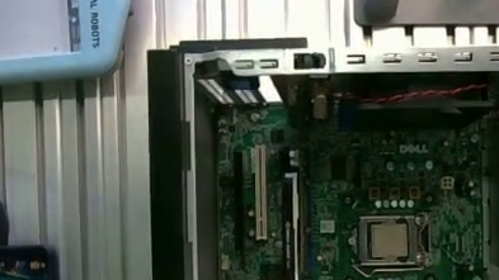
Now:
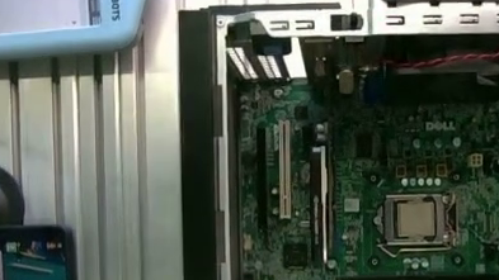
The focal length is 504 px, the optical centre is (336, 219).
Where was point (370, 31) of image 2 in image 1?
[332, 69]
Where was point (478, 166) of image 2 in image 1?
[449, 188]
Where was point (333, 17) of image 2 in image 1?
[296, 56]
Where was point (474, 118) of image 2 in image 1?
[446, 141]
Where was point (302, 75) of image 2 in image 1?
[278, 100]
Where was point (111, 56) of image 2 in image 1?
[92, 80]
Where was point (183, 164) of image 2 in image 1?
[152, 197]
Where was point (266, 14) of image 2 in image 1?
[231, 53]
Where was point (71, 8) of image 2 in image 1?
[53, 34]
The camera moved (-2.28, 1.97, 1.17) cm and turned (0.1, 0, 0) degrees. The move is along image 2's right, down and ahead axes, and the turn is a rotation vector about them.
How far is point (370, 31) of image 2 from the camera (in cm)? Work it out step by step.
In image 1: (332, 69)
Lens distortion: small
Corrected for the turn = (332, 69) rotated by (-0.1, 0, 0) degrees = (332, 70)
Parallax in y = 70 − 31 = 39 px
Pixels from centre = 70 − 219 = -149 px
Depth = (focal length × move down − pixels from centre × move ahead) / parallax = (504 × 1.97 − (-149) × 1.17) / 39 = (992.88 − (-174.33)) / 39 = 1167.21 / 39 = 29.9 cm
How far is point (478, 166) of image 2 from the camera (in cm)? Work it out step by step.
In image 1: (449, 188)
Lens distortion: small
Corrected for the turn = (449, 188) rotated by (-0.1, 0, 0) degrees = (449, 189)
Parallax in x = 449 − 478 = -29 px
Pixels from centre = 449 − 336 = 113 px
Depth = (focal length × move right − pixels from centre × move ahead) / parallax = (504 × (-2.28) − 113 × 1.17) / (-29) = (-1149.12 − 132.21) / (-29) = -1281.33 / (-29) = 44.2 cm
